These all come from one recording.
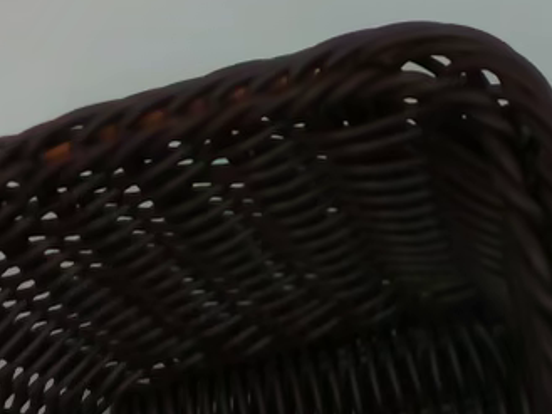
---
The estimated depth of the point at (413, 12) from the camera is 34.7 cm.
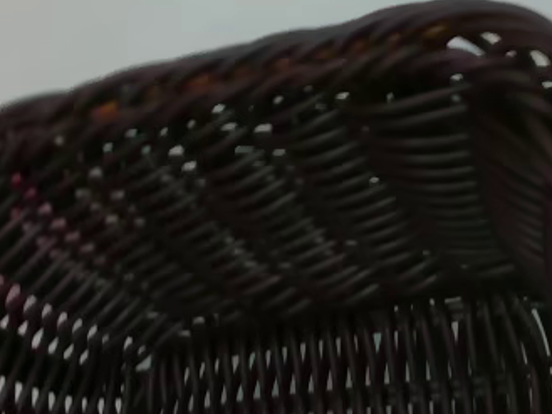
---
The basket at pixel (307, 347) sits 35.6 cm from the camera.
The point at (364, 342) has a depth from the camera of 34.9 cm.
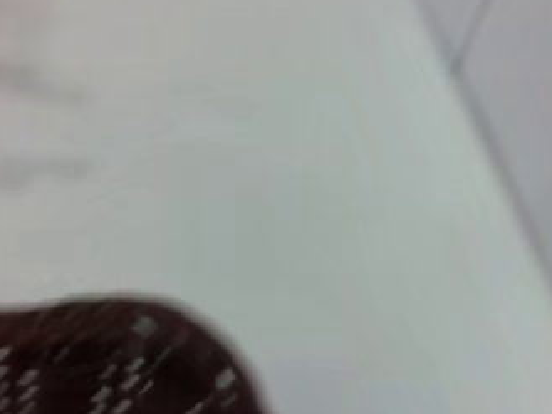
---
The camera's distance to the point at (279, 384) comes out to 43.4 cm.
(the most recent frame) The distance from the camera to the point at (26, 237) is 46.0 cm.
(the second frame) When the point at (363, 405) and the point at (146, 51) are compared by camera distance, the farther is the point at (146, 51).
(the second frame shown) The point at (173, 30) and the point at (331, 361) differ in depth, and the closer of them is the point at (331, 361).
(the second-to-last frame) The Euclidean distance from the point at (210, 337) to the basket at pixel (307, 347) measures 3.9 cm.
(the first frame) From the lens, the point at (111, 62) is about 39.4 cm away.
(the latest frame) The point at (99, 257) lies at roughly 45.8 cm from the camera.
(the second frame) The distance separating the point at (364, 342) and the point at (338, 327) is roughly 1.2 cm.
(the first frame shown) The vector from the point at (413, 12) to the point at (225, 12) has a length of 7.4 cm.
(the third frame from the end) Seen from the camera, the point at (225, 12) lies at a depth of 38.1 cm.
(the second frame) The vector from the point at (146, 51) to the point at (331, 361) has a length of 17.3 cm.
